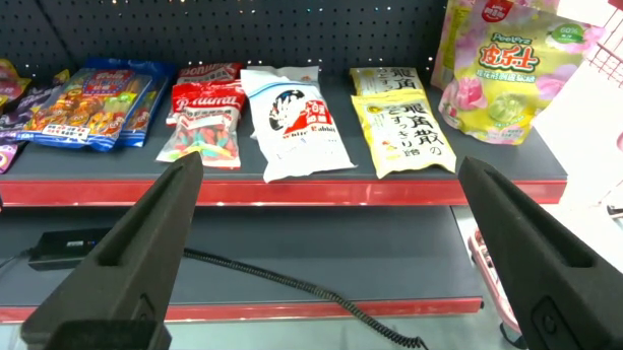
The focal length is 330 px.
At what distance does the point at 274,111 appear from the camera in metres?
0.501

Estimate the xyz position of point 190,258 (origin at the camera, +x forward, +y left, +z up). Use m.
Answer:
(0.797, 0.289, -0.201)

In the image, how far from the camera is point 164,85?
60.5 cm

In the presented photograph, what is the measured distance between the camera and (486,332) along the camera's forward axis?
0.751m

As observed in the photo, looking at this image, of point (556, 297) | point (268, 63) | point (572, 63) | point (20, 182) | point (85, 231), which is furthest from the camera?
point (85, 231)

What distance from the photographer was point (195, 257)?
0.791 m

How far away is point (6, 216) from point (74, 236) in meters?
0.257

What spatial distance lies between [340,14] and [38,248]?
85.3cm

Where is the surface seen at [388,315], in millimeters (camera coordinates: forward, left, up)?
(744, -173, -315)

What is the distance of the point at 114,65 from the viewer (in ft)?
2.003

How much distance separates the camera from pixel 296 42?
2.019 ft

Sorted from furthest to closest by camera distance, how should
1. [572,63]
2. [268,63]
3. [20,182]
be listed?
1. [268,63]
2. [20,182]
3. [572,63]

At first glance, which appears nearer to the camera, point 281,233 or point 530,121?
point 530,121

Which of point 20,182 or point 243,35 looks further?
point 243,35

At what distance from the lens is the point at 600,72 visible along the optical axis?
0.504 meters

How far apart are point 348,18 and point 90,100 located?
0.451 metres

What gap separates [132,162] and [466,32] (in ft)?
1.725

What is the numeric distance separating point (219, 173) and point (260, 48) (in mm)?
277

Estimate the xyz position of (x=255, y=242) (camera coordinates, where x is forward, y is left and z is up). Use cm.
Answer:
(82.7, 13.8, -17.0)

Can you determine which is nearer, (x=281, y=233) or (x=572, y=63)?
(x=572, y=63)

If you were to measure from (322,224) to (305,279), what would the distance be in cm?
15.8

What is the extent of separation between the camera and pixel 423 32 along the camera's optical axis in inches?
23.86

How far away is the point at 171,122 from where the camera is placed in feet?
1.790
